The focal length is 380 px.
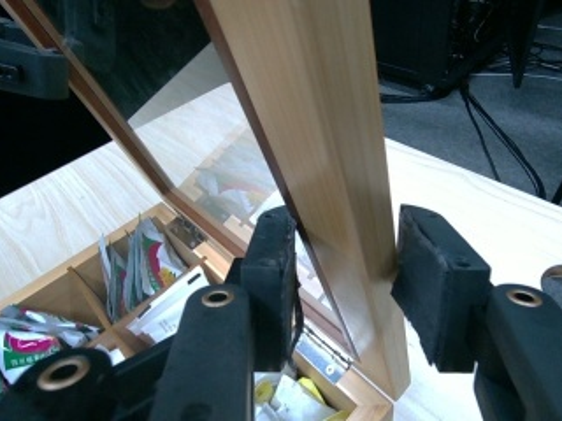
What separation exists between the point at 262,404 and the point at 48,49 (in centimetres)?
21.3

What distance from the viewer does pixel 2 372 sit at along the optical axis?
24.9 centimetres

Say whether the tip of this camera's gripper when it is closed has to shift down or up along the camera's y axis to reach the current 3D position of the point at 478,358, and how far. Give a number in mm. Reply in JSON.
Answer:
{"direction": "down", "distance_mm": 22}

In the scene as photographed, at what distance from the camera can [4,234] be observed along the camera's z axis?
17.47 inches

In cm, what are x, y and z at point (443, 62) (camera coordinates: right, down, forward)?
(67.6, -61.8, 152.8)

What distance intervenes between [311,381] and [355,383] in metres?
0.038

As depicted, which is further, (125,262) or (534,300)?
(125,262)

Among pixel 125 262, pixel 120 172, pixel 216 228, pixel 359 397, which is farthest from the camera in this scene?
pixel 120 172

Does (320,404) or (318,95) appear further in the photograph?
(320,404)

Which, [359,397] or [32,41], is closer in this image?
[359,397]

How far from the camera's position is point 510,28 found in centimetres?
163.7

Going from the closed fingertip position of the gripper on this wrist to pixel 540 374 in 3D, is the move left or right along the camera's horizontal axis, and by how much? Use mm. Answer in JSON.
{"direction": "right", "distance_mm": 17}

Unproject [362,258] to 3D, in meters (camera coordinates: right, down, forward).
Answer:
(0.019, 0.011, 0.087)

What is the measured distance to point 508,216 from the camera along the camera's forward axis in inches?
13.31

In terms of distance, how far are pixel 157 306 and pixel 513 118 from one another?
5.453 ft

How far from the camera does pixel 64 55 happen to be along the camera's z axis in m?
0.205

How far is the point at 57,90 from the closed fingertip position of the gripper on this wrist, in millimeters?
179

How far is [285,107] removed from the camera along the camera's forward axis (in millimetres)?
69

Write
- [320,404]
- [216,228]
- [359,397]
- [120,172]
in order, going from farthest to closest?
[120,172]
[216,228]
[320,404]
[359,397]

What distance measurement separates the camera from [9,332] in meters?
0.254

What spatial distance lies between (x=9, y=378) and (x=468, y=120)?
5.435 feet

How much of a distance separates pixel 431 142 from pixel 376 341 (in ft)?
4.840

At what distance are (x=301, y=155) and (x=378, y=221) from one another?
0.024 meters

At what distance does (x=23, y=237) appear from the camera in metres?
0.433

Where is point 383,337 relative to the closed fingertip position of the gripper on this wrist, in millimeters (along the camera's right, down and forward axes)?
(16, 36, 13)

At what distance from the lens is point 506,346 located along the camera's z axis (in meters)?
0.058

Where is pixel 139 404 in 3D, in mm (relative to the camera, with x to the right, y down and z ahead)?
(-22, 31, 63)
